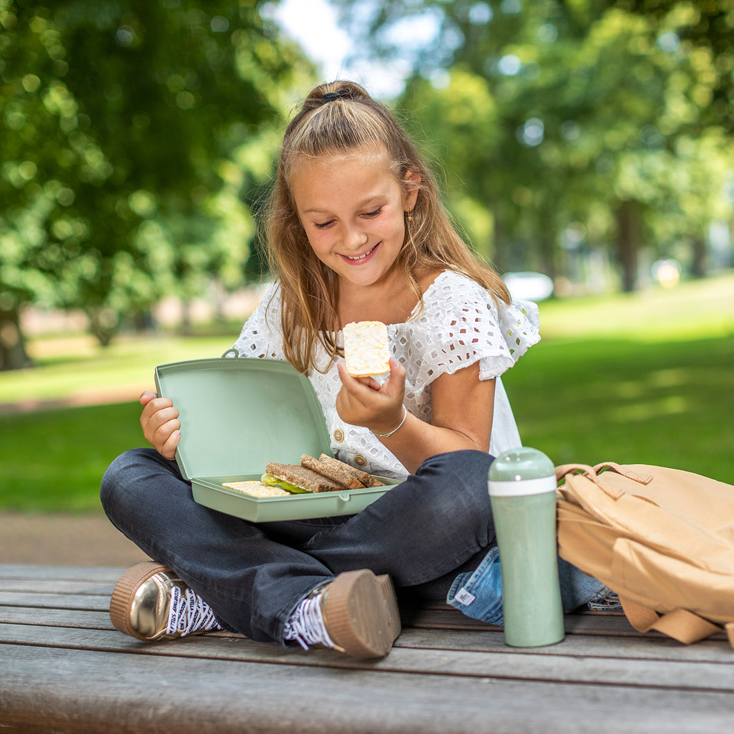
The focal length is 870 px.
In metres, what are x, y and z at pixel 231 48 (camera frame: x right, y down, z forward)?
(-1.62, -3.81, 10.45)

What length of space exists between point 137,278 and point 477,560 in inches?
959

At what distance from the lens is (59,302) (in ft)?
81.1

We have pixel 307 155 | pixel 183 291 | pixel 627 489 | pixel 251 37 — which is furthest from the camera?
pixel 183 291

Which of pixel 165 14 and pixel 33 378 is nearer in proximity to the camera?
pixel 165 14

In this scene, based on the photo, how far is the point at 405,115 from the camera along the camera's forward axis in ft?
10.0

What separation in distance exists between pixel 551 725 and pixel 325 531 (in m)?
0.97

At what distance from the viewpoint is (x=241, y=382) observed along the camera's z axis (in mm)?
2828

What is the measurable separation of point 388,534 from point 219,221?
25496 millimetres

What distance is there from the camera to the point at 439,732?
5.22 feet

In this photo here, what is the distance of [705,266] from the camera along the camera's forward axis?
149 ft

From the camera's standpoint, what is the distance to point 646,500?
211 centimetres

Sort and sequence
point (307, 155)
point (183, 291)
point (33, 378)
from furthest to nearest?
1. point (183, 291)
2. point (33, 378)
3. point (307, 155)

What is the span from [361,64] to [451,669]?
259 centimetres

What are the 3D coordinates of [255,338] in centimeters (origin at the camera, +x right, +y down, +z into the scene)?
(-39, -10, 307)

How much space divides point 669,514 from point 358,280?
1167mm

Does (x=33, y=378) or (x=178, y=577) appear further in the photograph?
(x=33, y=378)

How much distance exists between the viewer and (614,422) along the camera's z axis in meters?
8.67

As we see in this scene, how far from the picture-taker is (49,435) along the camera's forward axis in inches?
443

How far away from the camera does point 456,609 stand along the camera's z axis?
2.40 m

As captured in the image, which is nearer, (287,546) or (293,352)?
(287,546)

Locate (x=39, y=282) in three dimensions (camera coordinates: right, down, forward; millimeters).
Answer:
(-8403, -2174, 22406)

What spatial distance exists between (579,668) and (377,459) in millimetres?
991
